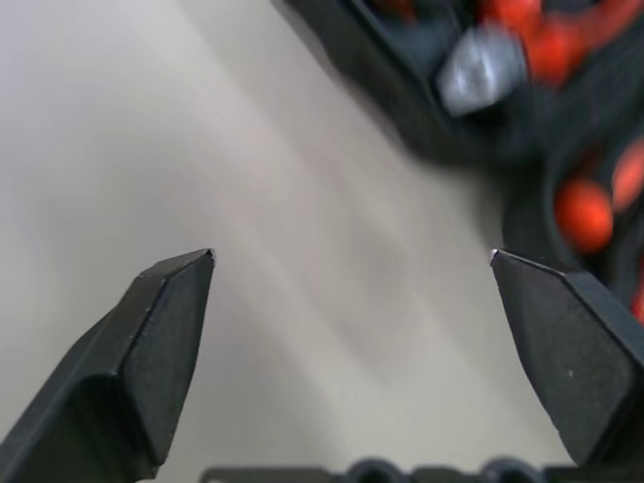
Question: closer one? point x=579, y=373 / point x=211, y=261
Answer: point x=579, y=373

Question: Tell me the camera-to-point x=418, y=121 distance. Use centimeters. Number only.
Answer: 14.1

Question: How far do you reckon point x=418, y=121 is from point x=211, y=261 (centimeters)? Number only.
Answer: 8.8

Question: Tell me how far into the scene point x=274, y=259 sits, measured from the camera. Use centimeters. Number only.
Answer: 13.5

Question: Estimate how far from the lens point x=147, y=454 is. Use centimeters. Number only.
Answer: 6.8

